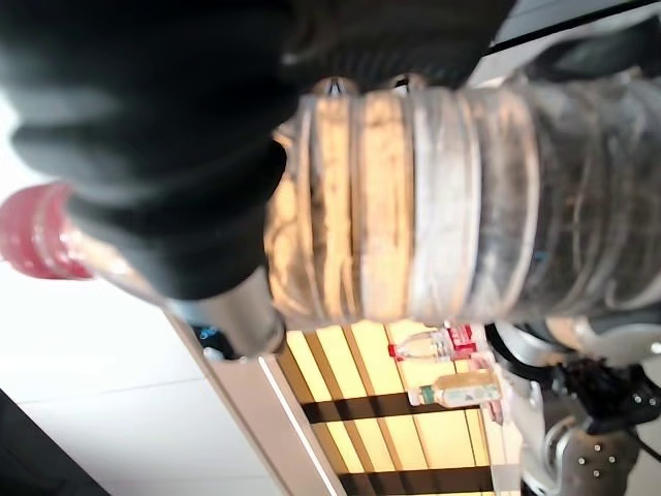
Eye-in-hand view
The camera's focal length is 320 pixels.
### Guess how far pixel (624, 280) is from the lens. Give it in millimetres.
About 118 mm

### Looking at this photo, what's the depth of pixel (463, 317) (millimetres)?
About 131 mm

### depth check: pixel (184, 451) beyond pixel (621, 31)? Reply YES or NO.
YES

### What distance is pixel (601, 429) from the camera at (millimetres)?
About 210 mm

### Tell me if pixel (634, 202) is beyond 53 mm from the camera. Reply YES or NO.
YES

